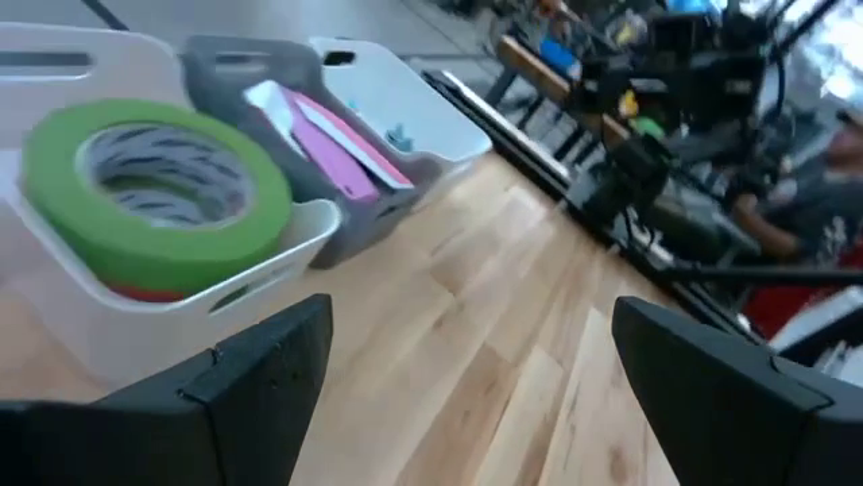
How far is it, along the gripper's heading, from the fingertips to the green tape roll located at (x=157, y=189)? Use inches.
7.1 in.
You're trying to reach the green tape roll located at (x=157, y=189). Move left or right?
Left.
